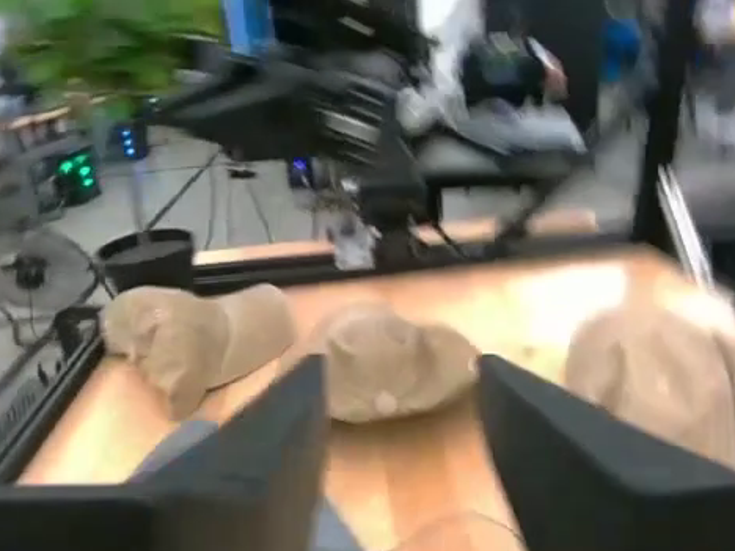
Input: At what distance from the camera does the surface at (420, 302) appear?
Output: 65.3 cm.
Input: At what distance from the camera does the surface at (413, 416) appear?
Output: 45.4 cm.
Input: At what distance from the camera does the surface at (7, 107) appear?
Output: 411.7 cm.
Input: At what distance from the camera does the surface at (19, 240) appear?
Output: 238.2 cm.
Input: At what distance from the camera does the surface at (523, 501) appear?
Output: 8.4 cm.
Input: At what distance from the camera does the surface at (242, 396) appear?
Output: 49.4 cm.
